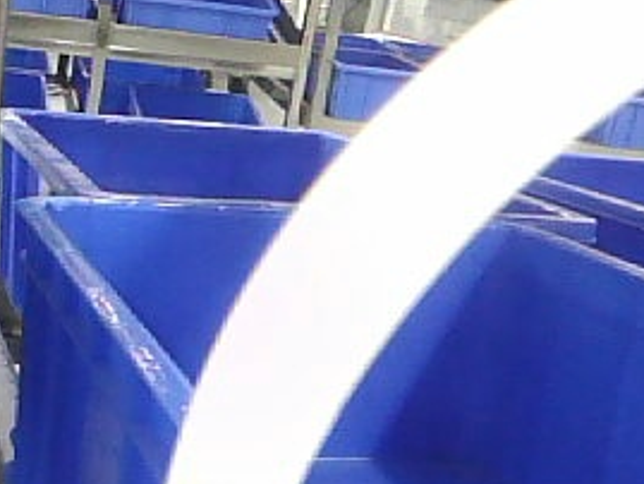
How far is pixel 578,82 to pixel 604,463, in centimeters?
59 cm
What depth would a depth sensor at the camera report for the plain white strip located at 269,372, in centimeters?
10 cm
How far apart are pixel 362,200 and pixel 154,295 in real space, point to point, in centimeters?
60 cm
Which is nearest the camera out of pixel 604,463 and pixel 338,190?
pixel 338,190
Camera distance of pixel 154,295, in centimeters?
69 cm
